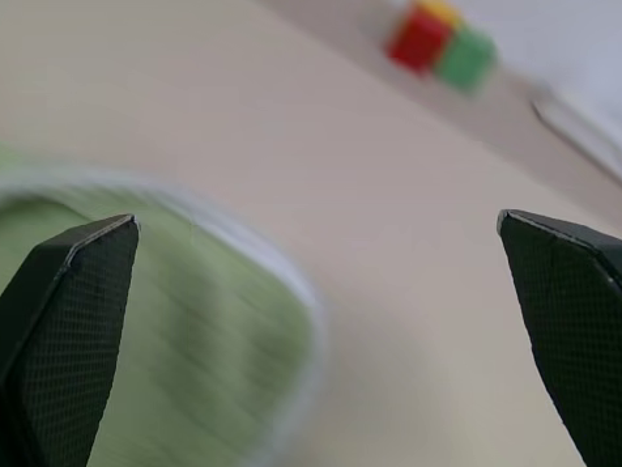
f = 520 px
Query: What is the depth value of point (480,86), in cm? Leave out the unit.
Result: 48.9
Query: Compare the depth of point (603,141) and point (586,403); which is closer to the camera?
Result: point (586,403)
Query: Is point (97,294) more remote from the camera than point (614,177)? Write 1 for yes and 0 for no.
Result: 0
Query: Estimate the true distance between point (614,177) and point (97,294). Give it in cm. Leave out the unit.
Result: 46.1
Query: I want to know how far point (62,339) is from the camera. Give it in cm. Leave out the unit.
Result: 6.6
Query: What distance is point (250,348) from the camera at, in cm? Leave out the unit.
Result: 17.6
